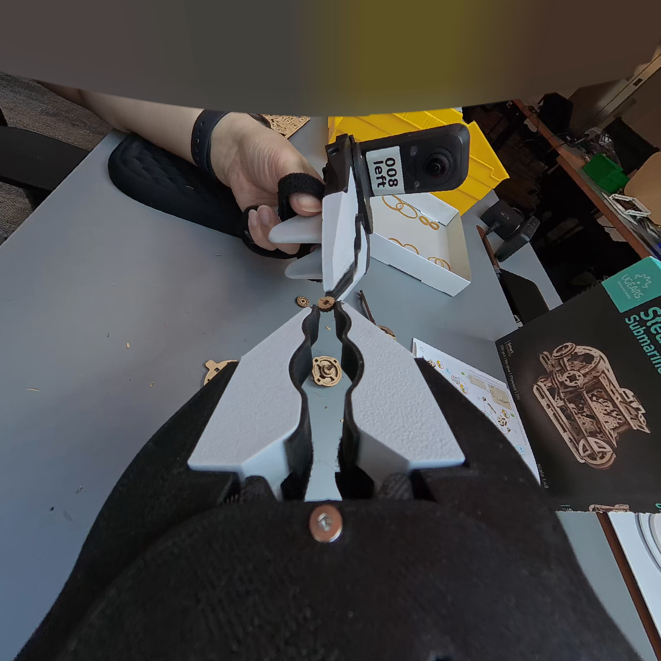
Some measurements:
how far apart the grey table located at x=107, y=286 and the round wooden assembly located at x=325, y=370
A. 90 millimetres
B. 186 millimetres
B
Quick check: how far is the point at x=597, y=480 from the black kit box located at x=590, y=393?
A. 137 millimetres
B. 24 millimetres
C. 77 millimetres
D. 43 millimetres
C
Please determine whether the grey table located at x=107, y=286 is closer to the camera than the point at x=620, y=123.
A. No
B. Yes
B
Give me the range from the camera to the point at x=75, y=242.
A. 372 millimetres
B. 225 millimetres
B
